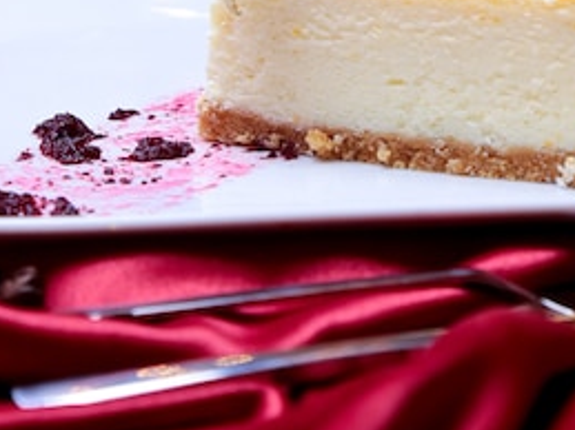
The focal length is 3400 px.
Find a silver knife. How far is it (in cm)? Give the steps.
Location: (212, 369)
Endpoints: (16, 400), (442, 329)
Size in pixels = √((442 − 16)² + (400 − 329)²) = 432 px
Actual size ≈ 8.9 cm
Distance from the camera = focal length × actual size / size in pixels = 3400 × 8.9 / 432 = 70.0 cm
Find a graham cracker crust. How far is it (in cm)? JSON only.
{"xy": [440, 154], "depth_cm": 79.1}
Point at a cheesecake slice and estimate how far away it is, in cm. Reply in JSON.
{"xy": [445, 65], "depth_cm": 79.3}
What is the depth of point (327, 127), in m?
0.795
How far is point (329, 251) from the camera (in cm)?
74.3
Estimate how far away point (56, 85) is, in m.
0.817
